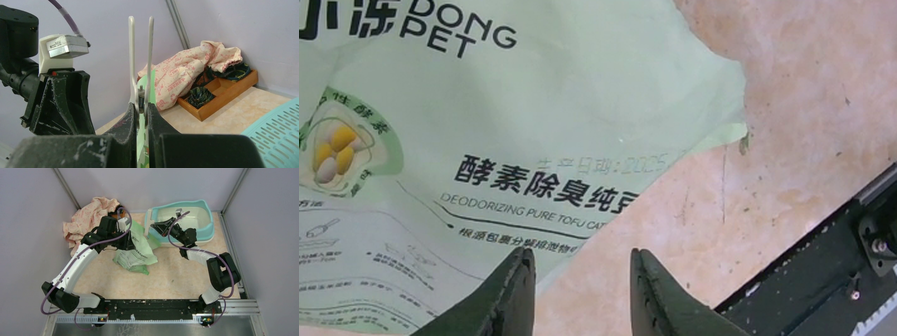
Camera view: the bag at (353, 81) left or right of the gripper? Answer in a sentence. The answer is left.
The bag at (353, 81): still ahead of the fingertips after they advance 90 millimetres in the direction they face? nope
